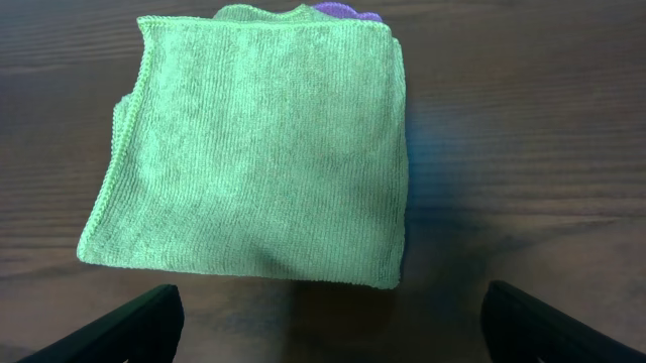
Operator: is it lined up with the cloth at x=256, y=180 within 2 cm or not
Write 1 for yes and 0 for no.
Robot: 0
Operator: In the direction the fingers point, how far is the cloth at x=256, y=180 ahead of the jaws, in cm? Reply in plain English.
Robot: About 7.2 cm along the axis.
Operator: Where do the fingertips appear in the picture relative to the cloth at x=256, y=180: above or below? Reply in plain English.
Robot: The fingertips appear below the cloth at x=256, y=180 in the picture.
